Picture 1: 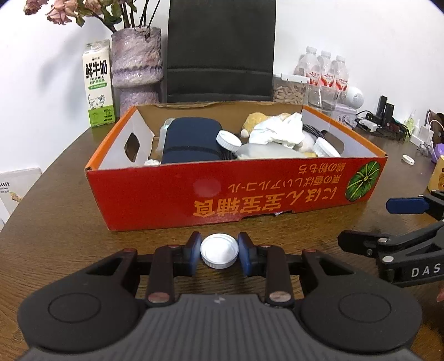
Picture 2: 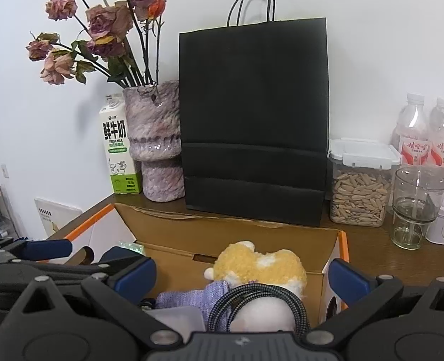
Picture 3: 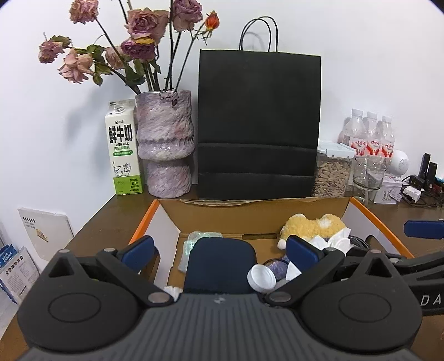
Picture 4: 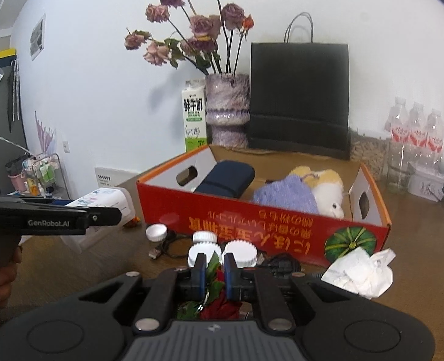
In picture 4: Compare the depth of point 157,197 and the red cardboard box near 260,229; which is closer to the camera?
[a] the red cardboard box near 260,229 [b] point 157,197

a

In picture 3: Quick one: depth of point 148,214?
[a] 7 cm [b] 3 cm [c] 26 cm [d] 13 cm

c

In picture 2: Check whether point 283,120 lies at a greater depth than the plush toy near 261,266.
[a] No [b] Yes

b

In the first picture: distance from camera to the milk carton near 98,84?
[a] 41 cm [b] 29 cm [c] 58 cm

a

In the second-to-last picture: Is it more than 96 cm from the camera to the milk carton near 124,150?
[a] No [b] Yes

a

